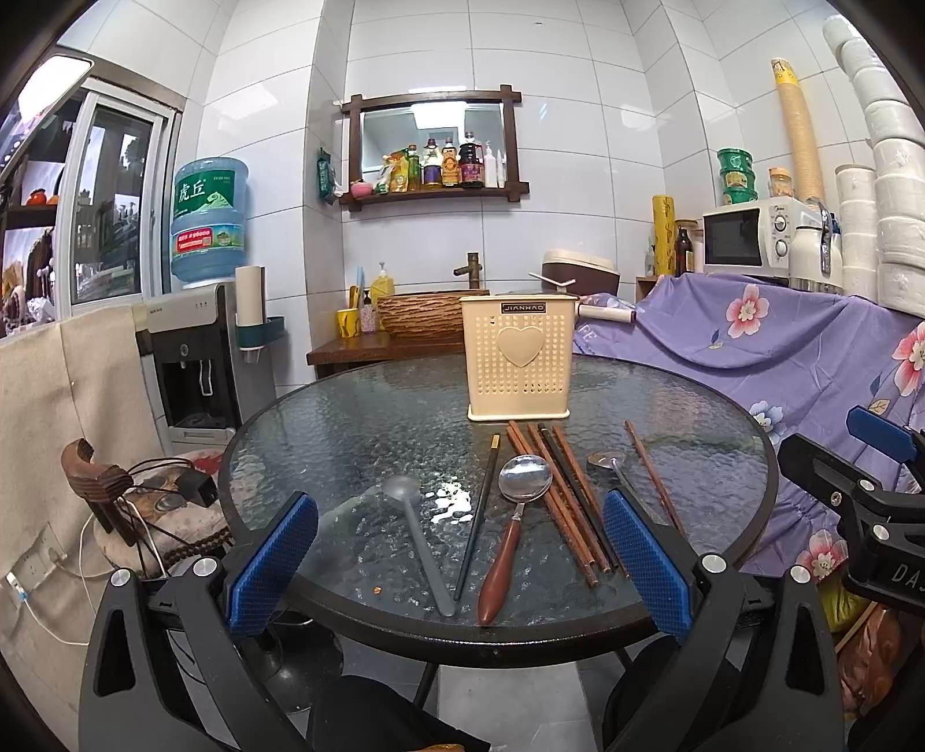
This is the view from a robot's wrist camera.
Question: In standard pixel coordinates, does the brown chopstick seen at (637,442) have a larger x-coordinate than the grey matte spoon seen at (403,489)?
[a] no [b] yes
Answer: [b] yes

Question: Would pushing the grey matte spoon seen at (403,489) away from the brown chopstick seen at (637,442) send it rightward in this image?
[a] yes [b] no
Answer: [b] no

